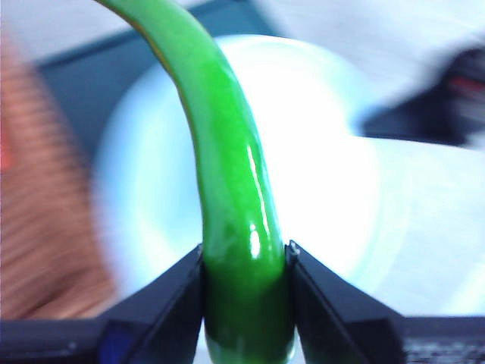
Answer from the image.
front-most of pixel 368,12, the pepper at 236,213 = The pepper at 236,213
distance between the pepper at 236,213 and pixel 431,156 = 383 millimeters
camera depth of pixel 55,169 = 277 millimeters
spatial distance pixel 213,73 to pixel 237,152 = 30 millimeters
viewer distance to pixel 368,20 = 462 millimeters
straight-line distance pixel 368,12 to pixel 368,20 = 13 millimeters
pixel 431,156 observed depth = 413 millimeters
